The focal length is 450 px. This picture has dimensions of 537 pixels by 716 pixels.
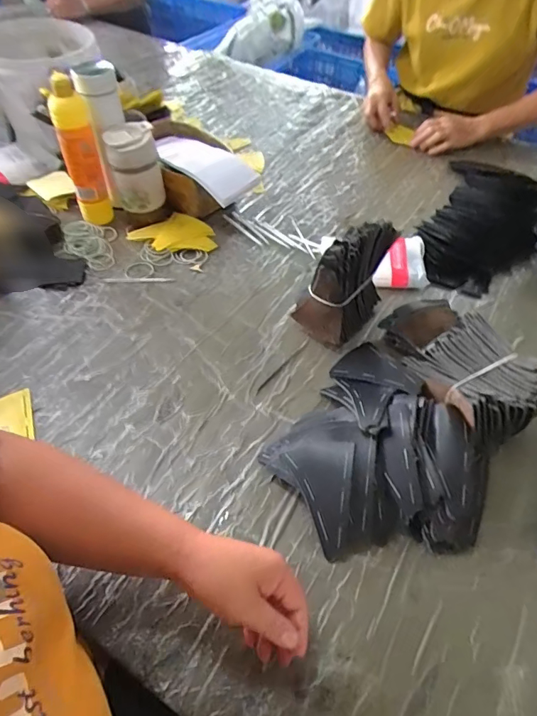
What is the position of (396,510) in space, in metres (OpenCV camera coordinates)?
(0.140, 0.166, 0.491)

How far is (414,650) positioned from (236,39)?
188.0 centimetres

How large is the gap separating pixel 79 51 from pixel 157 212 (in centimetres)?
32.3

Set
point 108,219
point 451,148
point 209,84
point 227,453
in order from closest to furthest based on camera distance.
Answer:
point 227,453 → point 108,219 → point 451,148 → point 209,84

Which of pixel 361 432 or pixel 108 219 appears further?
pixel 108 219

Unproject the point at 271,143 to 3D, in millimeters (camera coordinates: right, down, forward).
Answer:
(7, -487, 1018)

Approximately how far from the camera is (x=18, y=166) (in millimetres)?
846

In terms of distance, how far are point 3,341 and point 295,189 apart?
1.962ft

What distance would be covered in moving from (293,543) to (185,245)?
51.6 centimetres

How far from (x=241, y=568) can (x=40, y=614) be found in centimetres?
14.7

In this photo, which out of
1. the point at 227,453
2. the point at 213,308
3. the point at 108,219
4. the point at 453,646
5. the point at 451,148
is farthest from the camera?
the point at 451,148

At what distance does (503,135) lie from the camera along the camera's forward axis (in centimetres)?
99.4

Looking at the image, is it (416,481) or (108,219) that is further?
(108,219)

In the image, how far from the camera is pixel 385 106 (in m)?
1.012

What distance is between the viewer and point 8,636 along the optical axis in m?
0.265

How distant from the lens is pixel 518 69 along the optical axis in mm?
968

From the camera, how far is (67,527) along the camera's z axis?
38.0cm

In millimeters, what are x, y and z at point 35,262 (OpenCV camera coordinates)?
(-387, -159, 746)

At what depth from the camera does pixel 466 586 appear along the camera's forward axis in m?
0.459

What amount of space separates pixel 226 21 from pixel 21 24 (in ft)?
5.264

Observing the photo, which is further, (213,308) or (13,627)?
(213,308)

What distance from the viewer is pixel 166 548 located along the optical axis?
0.374 meters

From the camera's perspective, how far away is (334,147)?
99.7cm
